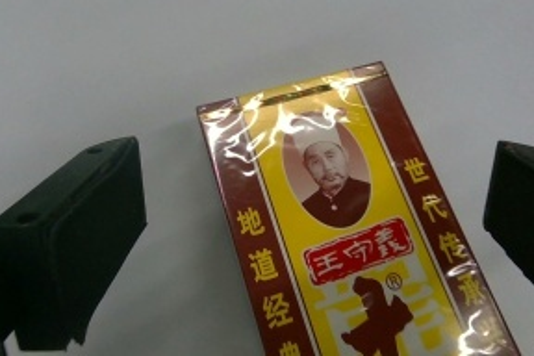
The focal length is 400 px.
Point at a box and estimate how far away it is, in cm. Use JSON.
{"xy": [345, 245], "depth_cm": 10.1}
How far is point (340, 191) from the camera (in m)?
0.11
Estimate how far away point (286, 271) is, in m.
0.10
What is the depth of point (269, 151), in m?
0.11
